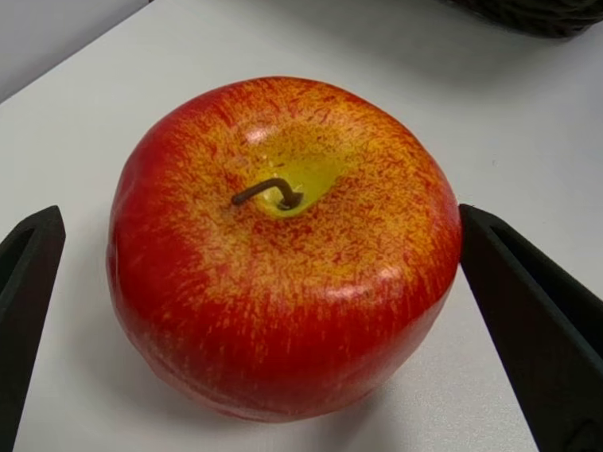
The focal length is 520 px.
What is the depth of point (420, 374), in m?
0.156
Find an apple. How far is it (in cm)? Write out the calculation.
Position in the image: (286, 227)
Edges: (127, 162), (426, 333)
Span in pixels = sqrt((426 - 127)**2 + (333 - 162)**2) = 344 px
Real span ~ 7.1 cm
Distance from the camera = focal length * real span / span in pixels = 520 * 7.1 / 344 = 10.7 cm
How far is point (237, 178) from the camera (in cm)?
10.8
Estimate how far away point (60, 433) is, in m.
0.154
